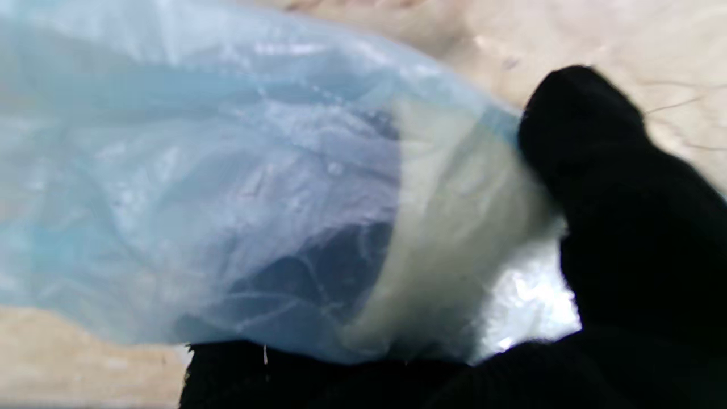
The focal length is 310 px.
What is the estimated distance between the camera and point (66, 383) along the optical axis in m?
0.23

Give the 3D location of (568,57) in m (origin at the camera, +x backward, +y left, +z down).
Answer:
(-0.108, -0.073, -0.052)

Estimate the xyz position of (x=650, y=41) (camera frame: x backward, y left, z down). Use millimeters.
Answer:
(-109, -103, -58)

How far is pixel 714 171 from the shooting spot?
176mm

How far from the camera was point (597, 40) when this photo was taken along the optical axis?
106mm

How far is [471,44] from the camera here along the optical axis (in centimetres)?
10.0

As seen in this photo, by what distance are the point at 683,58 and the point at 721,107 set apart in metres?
0.05

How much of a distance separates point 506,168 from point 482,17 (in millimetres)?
49

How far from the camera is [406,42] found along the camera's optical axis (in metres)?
0.09

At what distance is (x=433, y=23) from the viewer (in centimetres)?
9.3

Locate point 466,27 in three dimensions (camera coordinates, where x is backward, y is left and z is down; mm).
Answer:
(-96, -32, -55)

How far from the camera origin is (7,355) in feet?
0.63

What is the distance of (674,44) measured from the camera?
0.11 meters

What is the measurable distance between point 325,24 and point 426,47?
33 millimetres

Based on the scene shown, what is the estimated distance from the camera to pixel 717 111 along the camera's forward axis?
0.460ft
